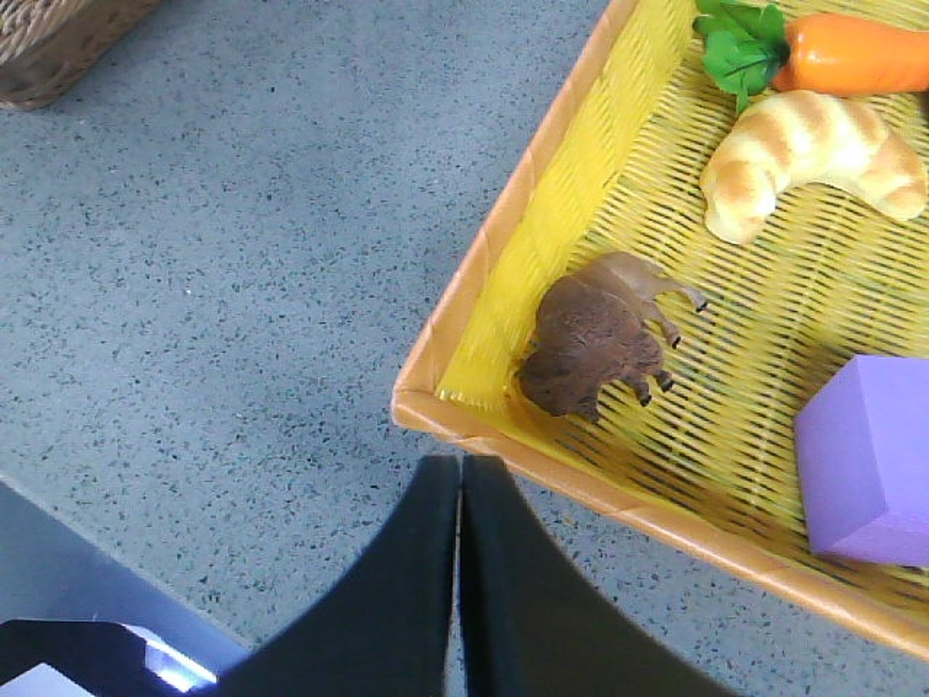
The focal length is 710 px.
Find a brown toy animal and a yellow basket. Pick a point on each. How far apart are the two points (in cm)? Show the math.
Brown toy animal: at (595, 341), depth ≈ 28.7 cm
Yellow basket: at (508, 291), depth ≈ 28.2 cm
Gap across the image ≈ 4.1 cm
Depth gap = 28.7 - 28.2 = 0.5 cm
Total distance = √(gap across the image² + depth gap²) = √(4.1² + 0.5²) = 4.1 cm
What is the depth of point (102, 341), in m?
0.323
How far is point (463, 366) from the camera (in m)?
0.259
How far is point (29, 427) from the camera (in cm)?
30.6
